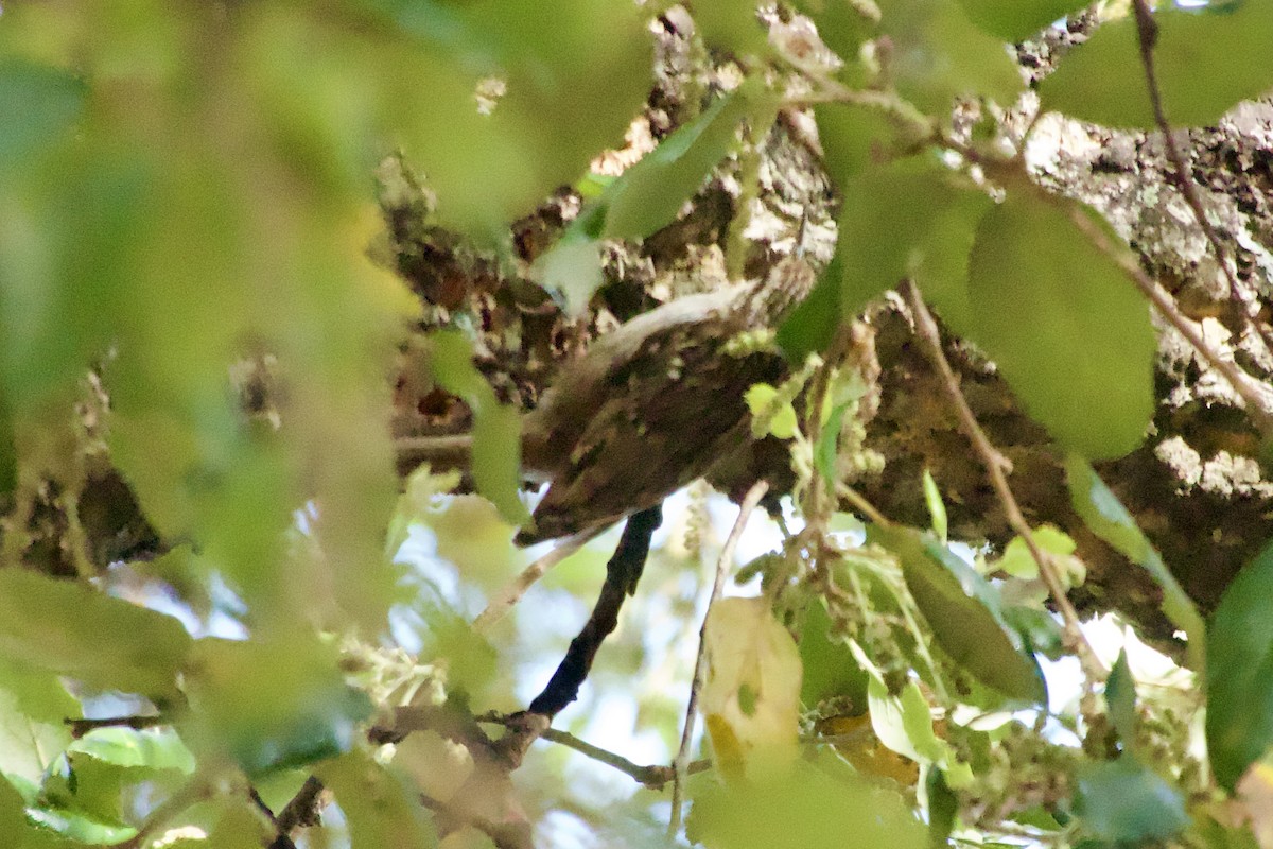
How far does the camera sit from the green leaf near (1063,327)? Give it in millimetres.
235 millimetres
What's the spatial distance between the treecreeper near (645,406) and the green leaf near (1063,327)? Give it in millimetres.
123 millimetres
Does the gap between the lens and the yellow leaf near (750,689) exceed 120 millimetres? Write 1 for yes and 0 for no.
1
